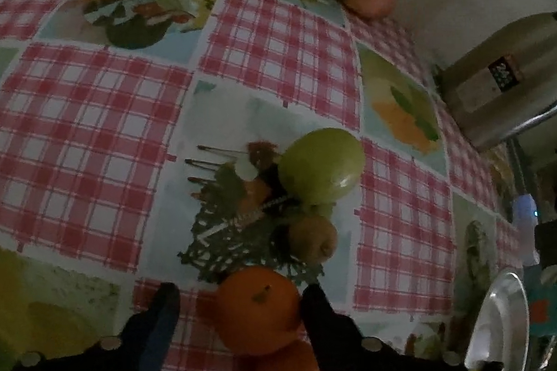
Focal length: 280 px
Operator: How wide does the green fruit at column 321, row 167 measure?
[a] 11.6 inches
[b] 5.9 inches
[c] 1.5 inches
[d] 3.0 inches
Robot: [c]
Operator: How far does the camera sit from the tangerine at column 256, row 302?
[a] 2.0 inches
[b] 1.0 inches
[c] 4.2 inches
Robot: [c]
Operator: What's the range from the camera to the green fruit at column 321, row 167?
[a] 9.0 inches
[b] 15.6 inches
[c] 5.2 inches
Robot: [c]
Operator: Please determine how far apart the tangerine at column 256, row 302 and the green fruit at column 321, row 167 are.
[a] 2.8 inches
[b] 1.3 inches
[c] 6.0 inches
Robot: [a]
